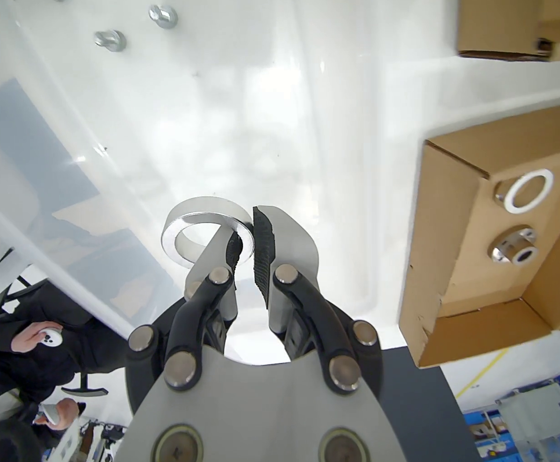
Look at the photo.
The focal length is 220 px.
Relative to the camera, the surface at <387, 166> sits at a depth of nineteen centimetres.
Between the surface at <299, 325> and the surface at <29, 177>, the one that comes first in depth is the surface at <299, 325>.
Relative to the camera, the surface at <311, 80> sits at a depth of fifteen centimetres.
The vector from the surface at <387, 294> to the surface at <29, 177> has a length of forty-three centimetres.
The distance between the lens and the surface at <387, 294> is thirty-one centimetres.
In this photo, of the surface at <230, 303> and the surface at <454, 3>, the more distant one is the surface at <454, 3>.
